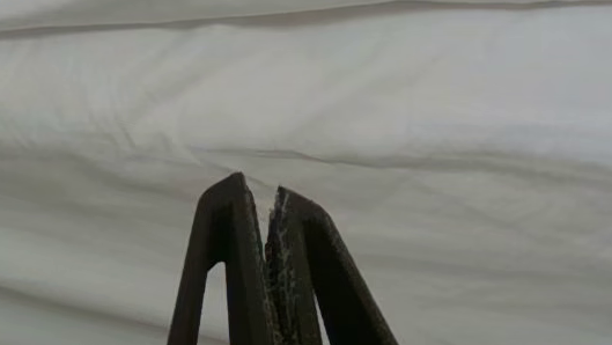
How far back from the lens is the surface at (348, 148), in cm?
About 34.8 cm.
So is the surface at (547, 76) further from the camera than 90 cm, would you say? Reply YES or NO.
NO.
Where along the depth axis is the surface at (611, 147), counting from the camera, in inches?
About 14.2 in.
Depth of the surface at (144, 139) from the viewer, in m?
About 0.339 m.
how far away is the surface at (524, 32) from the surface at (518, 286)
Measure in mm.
About 126 mm.
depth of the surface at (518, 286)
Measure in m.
About 0.397 m.
